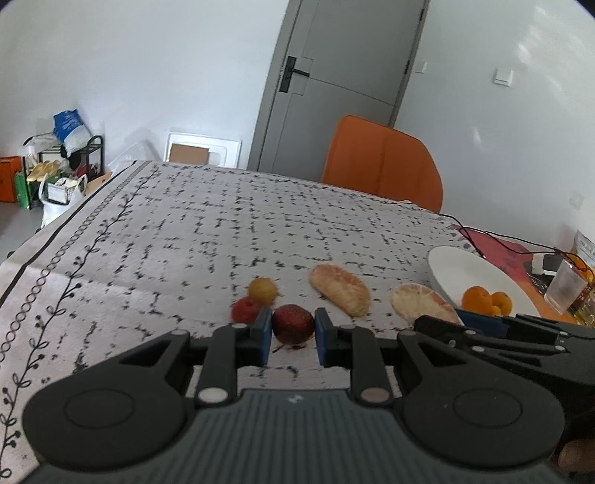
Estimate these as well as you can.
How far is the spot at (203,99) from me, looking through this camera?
Approximately 1.42 m

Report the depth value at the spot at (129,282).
Approximately 0.21 m

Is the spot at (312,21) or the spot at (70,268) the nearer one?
The spot at (70,268)

